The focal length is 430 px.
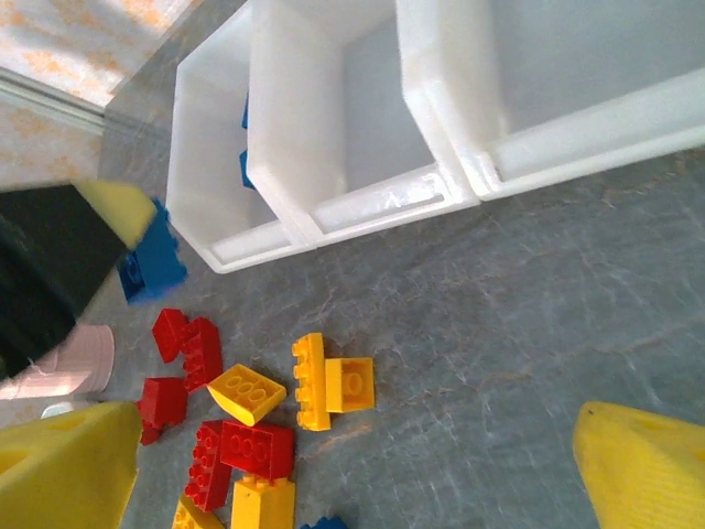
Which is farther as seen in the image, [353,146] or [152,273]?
[353,146]

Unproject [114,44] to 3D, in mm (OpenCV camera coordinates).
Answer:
(-375, -333, 657)

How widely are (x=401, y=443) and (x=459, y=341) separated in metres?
0.074

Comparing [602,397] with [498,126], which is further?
[498,126]

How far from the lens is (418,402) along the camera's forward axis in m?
0.257

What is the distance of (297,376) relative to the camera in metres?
0.300

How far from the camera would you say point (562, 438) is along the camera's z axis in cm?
20.3

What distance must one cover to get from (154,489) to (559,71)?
511mm

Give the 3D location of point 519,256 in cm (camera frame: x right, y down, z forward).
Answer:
(8.7, -0.3, 23.1)

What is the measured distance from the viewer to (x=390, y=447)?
26.5 cm

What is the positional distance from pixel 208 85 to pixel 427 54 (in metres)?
0.254

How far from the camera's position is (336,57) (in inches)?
13.32

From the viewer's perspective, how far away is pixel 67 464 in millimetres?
71

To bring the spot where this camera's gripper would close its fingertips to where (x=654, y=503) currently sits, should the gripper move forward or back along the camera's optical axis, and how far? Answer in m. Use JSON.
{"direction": "back", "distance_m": 0.023}

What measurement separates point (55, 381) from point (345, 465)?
1.380ft

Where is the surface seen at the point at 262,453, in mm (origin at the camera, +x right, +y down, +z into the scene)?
(-69, 141, 315)

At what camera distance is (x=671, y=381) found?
7.08 inches

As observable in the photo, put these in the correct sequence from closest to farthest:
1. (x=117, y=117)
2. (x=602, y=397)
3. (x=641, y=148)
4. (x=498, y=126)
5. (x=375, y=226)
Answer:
(x=641, y=148), (x=602, y=397), (x=498, y=126), (x=375, y=226), (x=117, y=117)

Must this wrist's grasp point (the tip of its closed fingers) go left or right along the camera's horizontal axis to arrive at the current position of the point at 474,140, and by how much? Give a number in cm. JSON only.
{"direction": "right", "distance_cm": 5.4}

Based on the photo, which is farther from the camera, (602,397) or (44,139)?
(44,139)

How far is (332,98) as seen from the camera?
0.325 metres

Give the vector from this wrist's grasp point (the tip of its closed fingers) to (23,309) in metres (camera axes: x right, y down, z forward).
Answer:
(-0.127, -0.017, 0.068)

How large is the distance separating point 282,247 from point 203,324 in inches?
5.70

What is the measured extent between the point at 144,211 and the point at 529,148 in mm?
180

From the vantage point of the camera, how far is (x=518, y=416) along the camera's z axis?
218 mm

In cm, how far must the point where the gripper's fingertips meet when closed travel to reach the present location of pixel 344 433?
21.3

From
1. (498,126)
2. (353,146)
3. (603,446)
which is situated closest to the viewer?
(603,446)
